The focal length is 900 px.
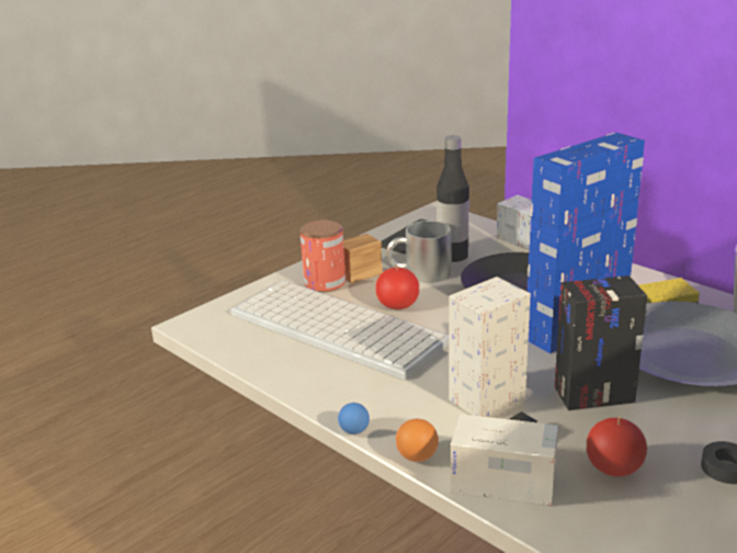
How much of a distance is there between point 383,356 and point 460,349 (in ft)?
0.568

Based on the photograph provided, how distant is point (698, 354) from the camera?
4.420 ft

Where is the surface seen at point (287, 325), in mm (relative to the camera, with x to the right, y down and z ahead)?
(-130, 79, 1455)

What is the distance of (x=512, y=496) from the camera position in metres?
1.077

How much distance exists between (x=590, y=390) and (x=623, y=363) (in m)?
0.057

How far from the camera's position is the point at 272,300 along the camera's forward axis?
5.018 ft

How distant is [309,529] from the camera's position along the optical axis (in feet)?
6.633

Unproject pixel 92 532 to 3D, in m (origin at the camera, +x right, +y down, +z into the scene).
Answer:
(-0.625, 0.580, 2.040)

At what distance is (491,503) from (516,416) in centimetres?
14.8

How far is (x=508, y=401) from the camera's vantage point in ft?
4.103

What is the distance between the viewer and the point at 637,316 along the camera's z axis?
3.890ft

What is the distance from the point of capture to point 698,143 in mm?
1759

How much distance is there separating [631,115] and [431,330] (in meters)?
0.738

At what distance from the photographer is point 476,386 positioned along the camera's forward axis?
1.210 m

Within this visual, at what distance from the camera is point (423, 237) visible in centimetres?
164.5

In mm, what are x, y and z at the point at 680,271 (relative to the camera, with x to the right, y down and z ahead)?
(655, -10, 1885)

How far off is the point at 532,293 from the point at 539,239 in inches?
3.64

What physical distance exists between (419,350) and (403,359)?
0.108ft
